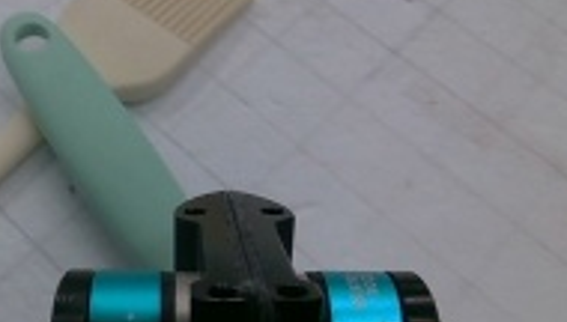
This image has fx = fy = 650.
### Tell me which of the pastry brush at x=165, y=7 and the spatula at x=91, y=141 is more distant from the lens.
pastry brush

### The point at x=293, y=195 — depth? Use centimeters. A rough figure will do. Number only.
15

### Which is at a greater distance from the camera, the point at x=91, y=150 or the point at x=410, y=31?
point at x=410, y=31

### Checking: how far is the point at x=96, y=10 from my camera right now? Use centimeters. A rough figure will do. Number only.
15

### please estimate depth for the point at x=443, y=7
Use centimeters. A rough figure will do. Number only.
18

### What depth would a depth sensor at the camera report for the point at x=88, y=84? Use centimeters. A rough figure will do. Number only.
14

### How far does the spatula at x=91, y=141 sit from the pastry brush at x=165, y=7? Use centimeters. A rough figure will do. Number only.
4

